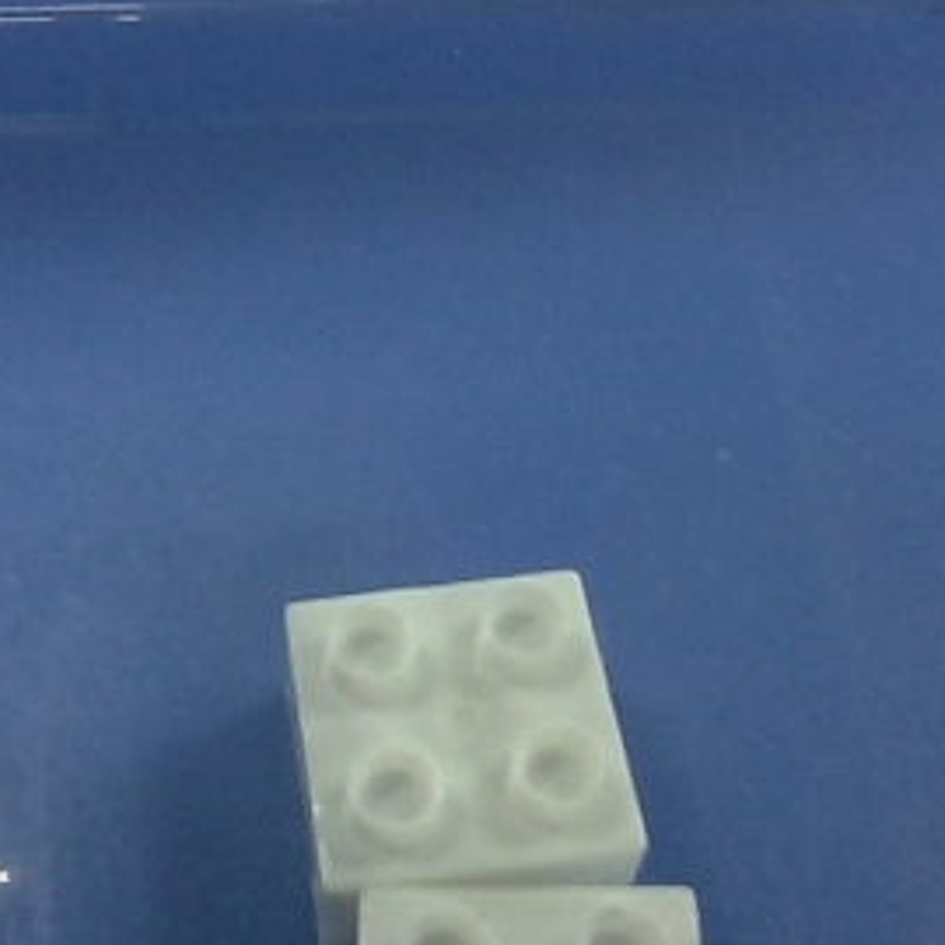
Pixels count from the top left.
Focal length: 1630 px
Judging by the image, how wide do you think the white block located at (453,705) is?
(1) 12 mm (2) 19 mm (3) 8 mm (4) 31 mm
4
